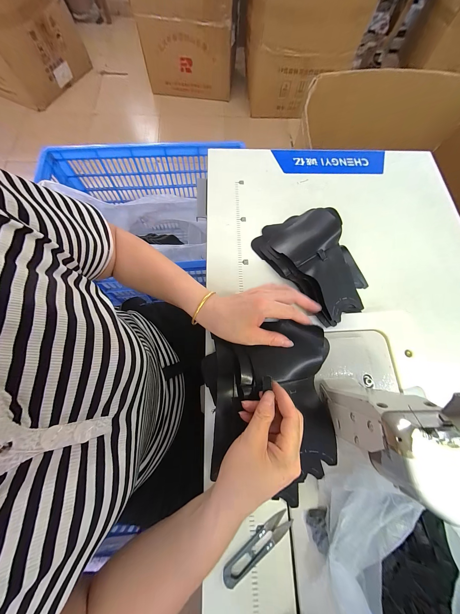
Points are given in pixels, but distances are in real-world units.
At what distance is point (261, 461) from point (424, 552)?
0.728 ft

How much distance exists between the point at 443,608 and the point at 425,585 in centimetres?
1.7

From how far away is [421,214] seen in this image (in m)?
0.440

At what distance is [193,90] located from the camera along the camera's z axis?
1.665 meters

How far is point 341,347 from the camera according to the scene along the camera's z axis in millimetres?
337

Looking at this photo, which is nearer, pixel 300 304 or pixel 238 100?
pixel 300 304

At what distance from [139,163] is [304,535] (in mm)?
1017

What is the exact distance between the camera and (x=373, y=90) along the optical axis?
31.55 inches

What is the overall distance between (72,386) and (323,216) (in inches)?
17.05

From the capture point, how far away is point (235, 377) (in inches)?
11.43

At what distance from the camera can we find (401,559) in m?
0.239

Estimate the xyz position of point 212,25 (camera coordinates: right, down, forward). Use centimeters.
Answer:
(-10.9, -177.3, 133.3)

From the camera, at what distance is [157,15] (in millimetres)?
1332

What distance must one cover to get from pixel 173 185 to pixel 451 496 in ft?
3.265

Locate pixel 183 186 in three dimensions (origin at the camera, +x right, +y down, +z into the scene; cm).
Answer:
(-18.4, -48.1, 84.2)

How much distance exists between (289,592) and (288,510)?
0.096 metres

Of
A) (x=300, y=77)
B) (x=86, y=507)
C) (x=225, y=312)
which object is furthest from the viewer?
(x=300, y=77)

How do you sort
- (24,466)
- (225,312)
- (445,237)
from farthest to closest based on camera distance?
(445,237), (225,312), (24,466)

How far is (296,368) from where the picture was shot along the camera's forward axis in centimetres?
29.3

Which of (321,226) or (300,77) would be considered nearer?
(321,226)

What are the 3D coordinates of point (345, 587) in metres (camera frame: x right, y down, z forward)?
(0.119, 0.289, 0.217)

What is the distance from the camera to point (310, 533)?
0.267 metres

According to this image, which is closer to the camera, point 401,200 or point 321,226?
point 321,226
